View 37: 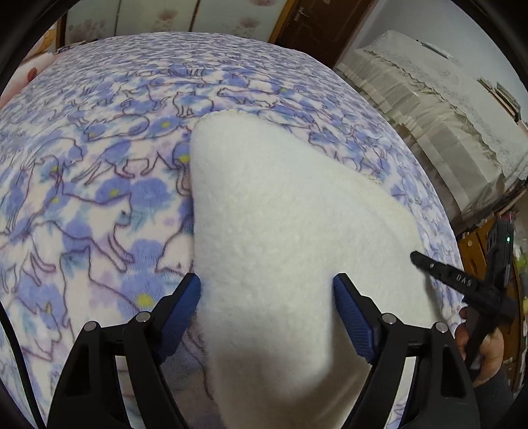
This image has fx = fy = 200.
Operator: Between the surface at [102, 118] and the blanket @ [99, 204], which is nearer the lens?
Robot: blanket @ [99, 204]
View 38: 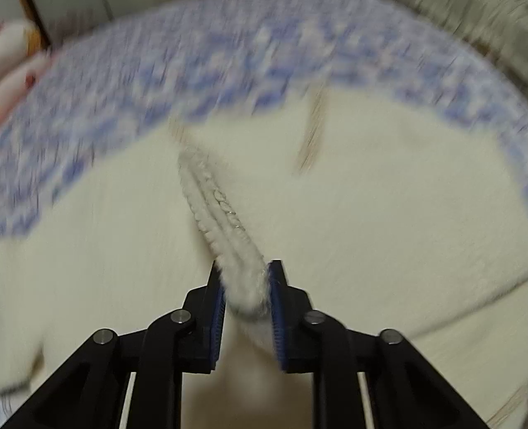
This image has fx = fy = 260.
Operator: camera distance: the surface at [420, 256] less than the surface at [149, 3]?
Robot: yes
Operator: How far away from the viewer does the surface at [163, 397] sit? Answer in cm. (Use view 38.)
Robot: 4.4
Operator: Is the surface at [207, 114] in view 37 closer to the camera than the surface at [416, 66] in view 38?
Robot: yes
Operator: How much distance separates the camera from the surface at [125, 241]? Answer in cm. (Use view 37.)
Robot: 14.8
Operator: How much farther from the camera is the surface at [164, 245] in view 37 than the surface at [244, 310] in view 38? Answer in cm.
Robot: 5.6
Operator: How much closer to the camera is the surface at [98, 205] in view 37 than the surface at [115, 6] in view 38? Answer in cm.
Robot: 98.0
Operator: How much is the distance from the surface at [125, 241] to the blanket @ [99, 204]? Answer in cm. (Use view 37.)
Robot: 5.4
